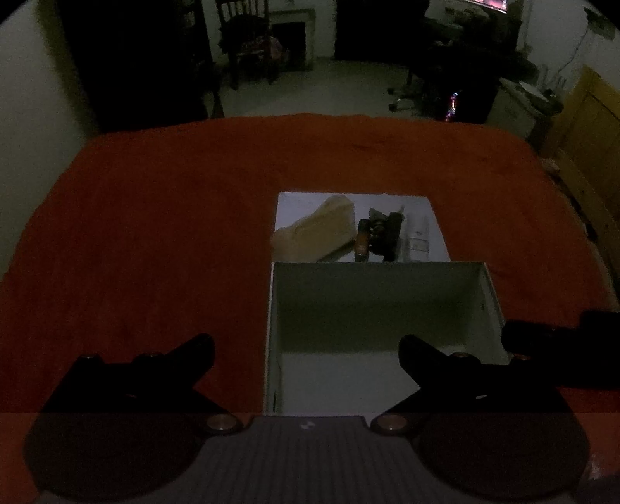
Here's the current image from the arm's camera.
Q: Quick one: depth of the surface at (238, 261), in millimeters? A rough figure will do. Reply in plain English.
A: The surface at (238, 261) sits about 554 millimetres away.
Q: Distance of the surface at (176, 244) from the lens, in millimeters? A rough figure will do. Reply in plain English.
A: Its depth is about 580 millimetres.
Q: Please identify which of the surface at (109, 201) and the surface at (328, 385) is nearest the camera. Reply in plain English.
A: Pretty sure it's the surface at (328, 385).
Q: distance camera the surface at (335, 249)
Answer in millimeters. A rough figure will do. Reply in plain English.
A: Roughly 544 millimetres from the viewpoint.
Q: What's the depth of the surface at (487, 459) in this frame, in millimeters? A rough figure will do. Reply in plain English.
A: The surface at (487, 459) sits about 39 millimetres away.
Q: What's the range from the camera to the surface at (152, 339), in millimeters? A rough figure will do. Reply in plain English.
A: Roughly 464 millimetres from the viewpoint.
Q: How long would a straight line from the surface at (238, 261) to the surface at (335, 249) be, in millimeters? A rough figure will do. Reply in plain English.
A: About 191 millimetres, straight-line.
